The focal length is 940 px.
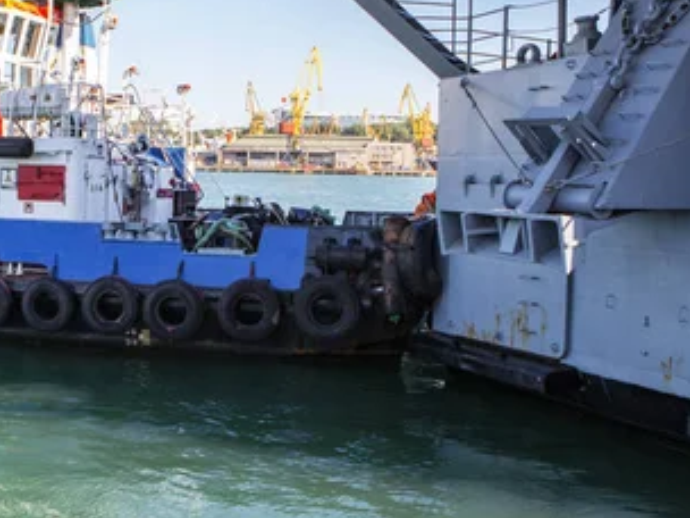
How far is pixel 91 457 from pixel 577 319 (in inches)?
180

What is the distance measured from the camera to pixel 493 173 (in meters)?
9.93

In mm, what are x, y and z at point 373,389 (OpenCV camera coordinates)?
(289, 1410, 10348)

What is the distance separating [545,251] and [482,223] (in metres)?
1.24

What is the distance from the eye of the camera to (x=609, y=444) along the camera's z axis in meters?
8.73

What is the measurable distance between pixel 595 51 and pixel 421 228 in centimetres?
285

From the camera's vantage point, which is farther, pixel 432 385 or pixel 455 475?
pixel 432 385

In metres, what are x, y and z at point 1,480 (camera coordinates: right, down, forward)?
(-2.62, 1.70, 6.95)

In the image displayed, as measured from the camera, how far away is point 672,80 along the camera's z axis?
7.78 meters

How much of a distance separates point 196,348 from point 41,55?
221 inches

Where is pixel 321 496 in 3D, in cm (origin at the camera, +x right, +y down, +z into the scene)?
(-19, 177, 709)

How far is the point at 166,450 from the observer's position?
7.89 meters

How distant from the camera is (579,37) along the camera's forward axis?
31.2 feet

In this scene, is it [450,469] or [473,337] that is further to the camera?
[473,337]

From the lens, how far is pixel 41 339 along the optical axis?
1162cm

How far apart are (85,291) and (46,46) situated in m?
4.68

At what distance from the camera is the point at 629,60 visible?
8.22 meters

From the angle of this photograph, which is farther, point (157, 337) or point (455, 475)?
point (157, 337)

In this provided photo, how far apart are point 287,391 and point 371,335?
1532 millimetres

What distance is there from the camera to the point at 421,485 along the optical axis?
24.6ft

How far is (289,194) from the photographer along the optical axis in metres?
58.6
